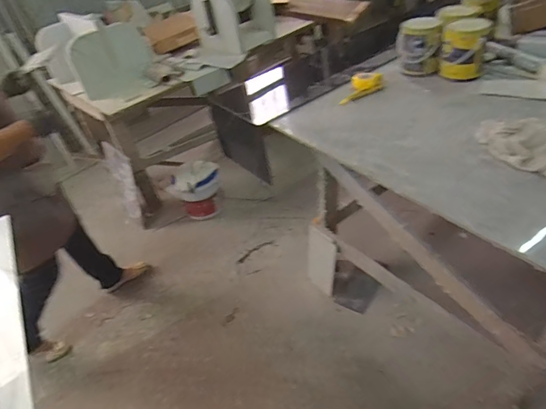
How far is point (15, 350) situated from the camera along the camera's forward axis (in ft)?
2.516

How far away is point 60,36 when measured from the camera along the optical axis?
7.414 feet

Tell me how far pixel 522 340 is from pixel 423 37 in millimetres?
1017

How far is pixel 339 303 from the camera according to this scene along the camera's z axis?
178.6 cm

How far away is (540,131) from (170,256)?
1.988 meters

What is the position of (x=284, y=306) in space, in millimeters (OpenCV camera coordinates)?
(54, 484, 1838)

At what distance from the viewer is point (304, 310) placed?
1792 mm

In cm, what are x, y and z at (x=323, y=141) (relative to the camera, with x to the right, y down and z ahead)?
(15.7, -19.4, 119.5)

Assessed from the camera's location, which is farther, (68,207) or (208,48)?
(208,48)

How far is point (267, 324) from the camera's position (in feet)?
5.797

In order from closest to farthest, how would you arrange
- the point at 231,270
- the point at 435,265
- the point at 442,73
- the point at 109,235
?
the point at 435,265 < the point at 442,73 < the point at 231,270 < the point at 109,235

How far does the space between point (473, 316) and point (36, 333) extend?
1.743m

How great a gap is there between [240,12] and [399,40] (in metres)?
1.405

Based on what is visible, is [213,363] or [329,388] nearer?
[329,388]

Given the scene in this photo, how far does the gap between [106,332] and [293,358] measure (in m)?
0.901

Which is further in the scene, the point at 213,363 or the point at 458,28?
the point at 213,363

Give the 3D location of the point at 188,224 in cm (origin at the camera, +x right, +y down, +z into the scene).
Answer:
(-52.7, 12.9, 245.9)

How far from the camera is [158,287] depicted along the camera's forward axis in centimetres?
203.3

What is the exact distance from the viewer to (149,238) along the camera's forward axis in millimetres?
2447

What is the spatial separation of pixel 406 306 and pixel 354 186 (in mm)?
617

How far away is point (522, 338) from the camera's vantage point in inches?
42.79

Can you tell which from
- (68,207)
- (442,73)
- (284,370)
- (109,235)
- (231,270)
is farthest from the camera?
(109,235)

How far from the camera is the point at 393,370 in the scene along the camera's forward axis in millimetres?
1492
